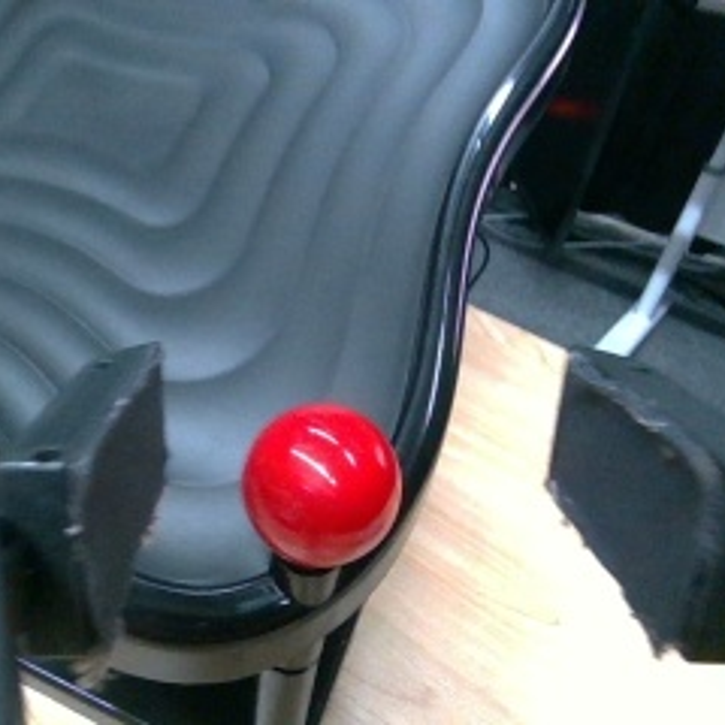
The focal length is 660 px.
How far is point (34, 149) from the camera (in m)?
0.226
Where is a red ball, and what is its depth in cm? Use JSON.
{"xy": [321, 475], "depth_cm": 11.4}
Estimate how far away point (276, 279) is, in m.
0.187
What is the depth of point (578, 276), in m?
1.720
